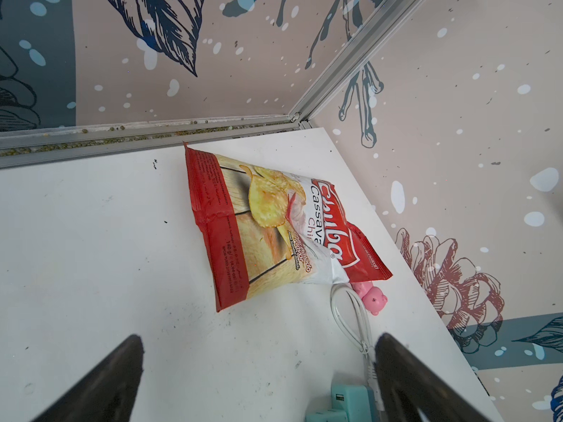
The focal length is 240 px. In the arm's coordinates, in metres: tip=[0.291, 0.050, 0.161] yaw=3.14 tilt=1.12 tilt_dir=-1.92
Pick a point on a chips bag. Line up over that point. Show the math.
Chips bag: at (279, 233)
Spot straight below the gripper: (152, 357)
Offset right in the image ≈ 0.096 m
Offset up in the image ≈ 0.107 m
Image right, in the arm's axes = (cos(yaw), sin(yaw)) = (cos(3.14), sin(3.14)) = (-1.000, 0.002)
Image up, in the arm's axes = (-sin(yaw), cos(yaw)) = (-0.002, -1.000)
Move = offset right × image right + offset up × image up = 0.096 × (-1.000, 0.002) + 0.107 × (-0.002, -1.000) = (-0.096, -0.107) m
Goal = tip + move = (0.291, 0.050) + (-0.096, -0.107) = (0.195, -0.057) m
Length of the move = √((-0.096)² + (-0.107)²) = 0.144 m
Already lined up (within 0.02 m)? 0.144 ≥ 0.02, so no
